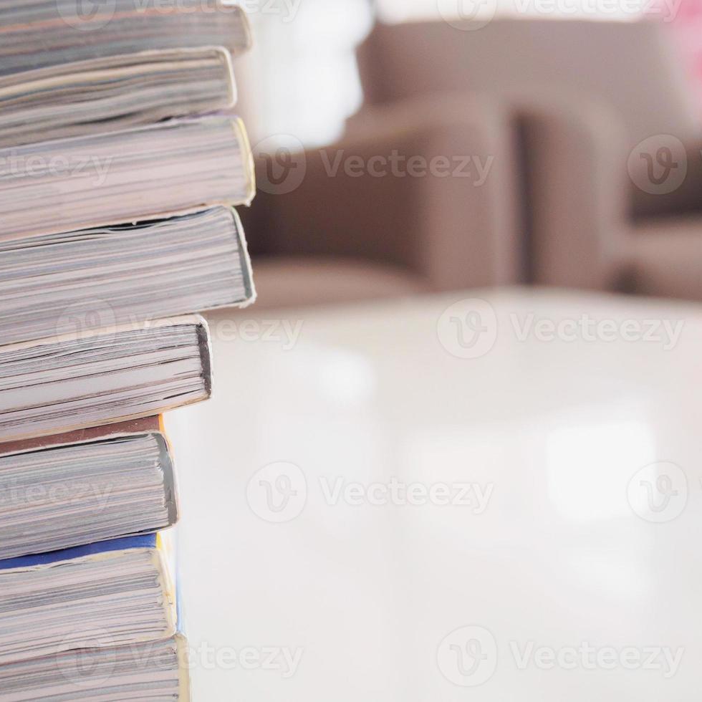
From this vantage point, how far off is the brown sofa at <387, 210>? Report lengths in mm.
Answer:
The depth is 3032mm.
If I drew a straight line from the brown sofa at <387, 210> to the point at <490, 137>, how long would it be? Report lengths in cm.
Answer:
It's about 27cm.
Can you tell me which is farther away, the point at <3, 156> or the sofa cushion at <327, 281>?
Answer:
Farther: the sofa cushion at <327, 281>
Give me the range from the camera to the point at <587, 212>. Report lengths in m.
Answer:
Approximately 3.06m.
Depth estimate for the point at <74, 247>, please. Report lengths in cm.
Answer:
Approximately 128cm.
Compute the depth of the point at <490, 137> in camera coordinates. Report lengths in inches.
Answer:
About 116in.
